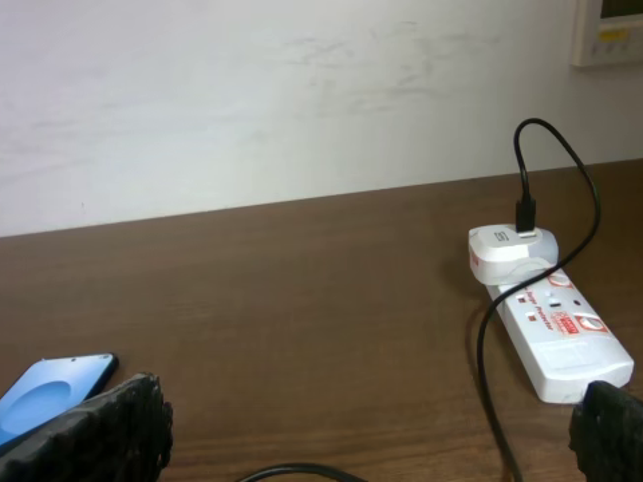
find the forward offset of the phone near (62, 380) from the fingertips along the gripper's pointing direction 188 mm.
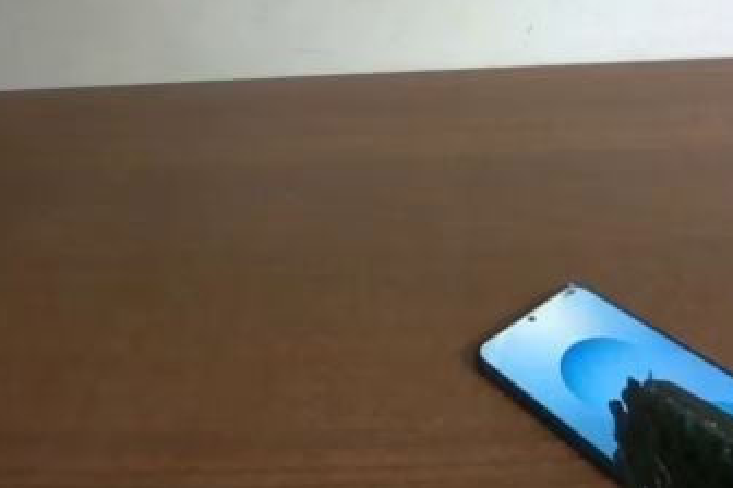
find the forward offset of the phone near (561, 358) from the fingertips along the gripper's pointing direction 172 mm.
